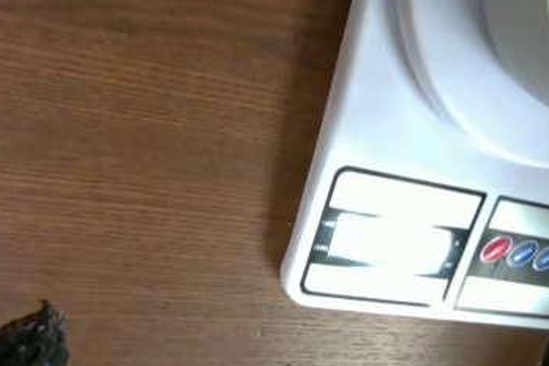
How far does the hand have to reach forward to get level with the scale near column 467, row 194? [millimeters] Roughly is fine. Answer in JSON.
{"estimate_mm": 113}
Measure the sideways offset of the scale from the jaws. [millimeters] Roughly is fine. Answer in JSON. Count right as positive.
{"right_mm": 64}
